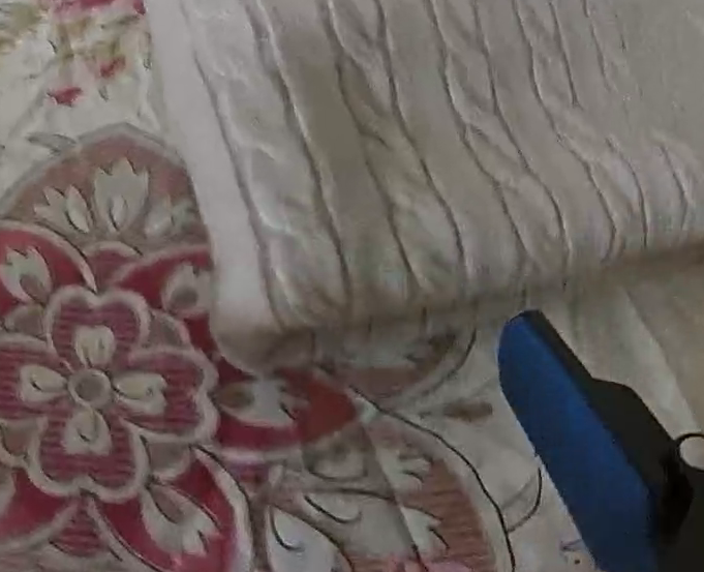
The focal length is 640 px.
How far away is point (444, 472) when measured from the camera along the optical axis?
139 millimetres

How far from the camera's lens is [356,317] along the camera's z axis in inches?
4.91

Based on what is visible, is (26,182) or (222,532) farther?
(26,182)

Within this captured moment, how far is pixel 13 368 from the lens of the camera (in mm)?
131

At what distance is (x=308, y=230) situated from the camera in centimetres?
11.9

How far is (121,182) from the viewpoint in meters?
0.163

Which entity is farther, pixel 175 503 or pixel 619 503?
pixel 175 503

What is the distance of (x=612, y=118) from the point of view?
0.158 metres

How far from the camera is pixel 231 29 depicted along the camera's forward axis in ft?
0.426

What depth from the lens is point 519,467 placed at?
14.0 centimetres

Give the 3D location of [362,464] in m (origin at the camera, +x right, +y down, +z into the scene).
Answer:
(0.003, 0.040, 0.137)

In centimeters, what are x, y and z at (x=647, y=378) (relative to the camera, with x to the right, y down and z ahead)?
(8.0, 2.8, 15.8)

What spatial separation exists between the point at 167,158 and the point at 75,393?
0.240 feet

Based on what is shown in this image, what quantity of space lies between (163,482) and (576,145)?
4.88 inches

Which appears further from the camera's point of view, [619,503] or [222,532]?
[222,532]

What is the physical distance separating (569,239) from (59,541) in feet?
0.417

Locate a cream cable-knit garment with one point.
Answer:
(501, 112)
